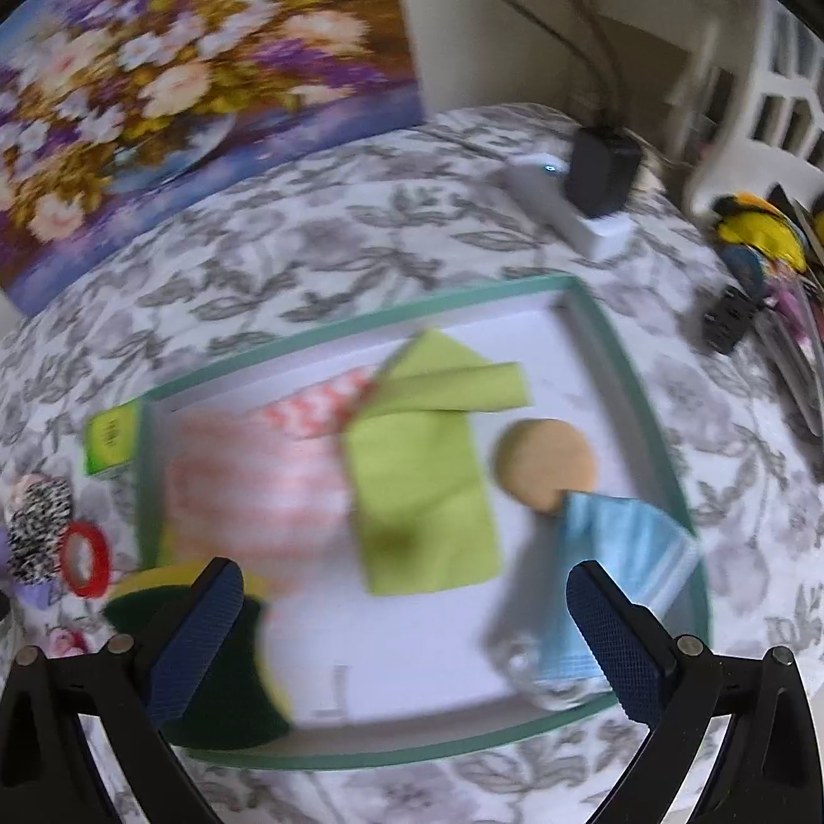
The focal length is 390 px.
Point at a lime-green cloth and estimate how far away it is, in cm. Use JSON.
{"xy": [424, 519], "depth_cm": 19.1}
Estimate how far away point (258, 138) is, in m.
0.297
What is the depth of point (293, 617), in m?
0.190
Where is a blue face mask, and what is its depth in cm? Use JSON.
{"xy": [639, 544], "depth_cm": 16.0}
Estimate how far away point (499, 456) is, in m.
0.203
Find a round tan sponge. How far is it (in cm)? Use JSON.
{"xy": [544, 459], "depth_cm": 18.4}
